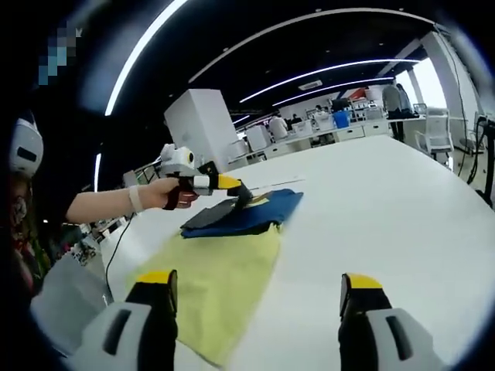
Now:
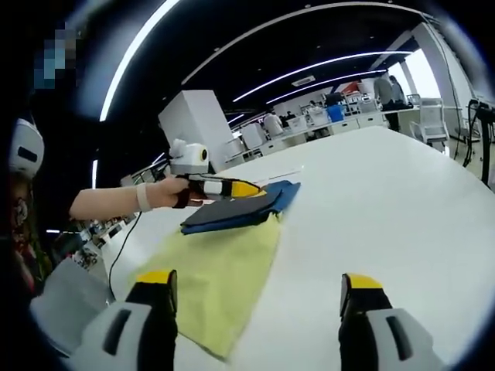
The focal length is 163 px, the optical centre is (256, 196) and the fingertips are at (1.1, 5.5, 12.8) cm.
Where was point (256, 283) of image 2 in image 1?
[255, 294]
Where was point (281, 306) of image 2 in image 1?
[279, 317]
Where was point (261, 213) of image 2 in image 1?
[262, 223]
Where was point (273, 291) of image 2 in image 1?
[271, 303]
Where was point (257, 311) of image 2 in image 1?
[254, 321]
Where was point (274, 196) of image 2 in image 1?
[275, 205]
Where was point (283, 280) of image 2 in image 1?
[283, 290]
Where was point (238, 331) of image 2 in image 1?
[235, 340]
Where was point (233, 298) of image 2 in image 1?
[232, 308]
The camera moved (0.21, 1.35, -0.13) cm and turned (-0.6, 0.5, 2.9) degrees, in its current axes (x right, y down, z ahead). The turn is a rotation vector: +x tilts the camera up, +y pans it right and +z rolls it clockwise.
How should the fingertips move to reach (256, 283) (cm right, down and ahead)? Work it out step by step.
In image 1: (255, 294)
Lens distortion: too large to triangulate
Depth ≈ 17.5 cm
Right of the camera ≈ 0.0 cm
Down from the camera ≈ 10.3 cm
Offset = (right, down, depth) − fingertips = (0.0, 10.3, 17.5) − (1.1, 5.5, 12.8) = (-1.1, 4.8, 4.7) cm
Is that point where the fingertips would close? no
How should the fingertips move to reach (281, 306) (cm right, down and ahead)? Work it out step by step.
In image 1: (279, 317)
Lens distortion: too large to triangulate
Depth ≈ 13.3 cm
Right of the camera ≈ 2.5 cm
Down from the camera ≈ 10.8 cm
Offset = (right, down, depth) − fingertips = (2.5, 10.8, 13.3) − (1.1, 5.5, 12.8) = (1.4, 5.3, 0.5) cm
Is that point where the fingertips would close? no
